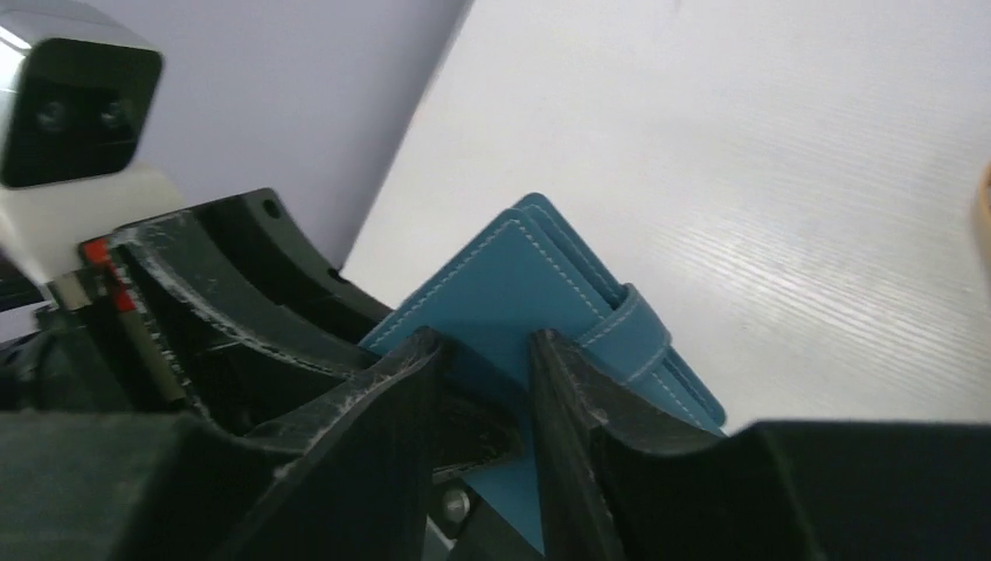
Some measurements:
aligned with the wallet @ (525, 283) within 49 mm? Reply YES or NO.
YES
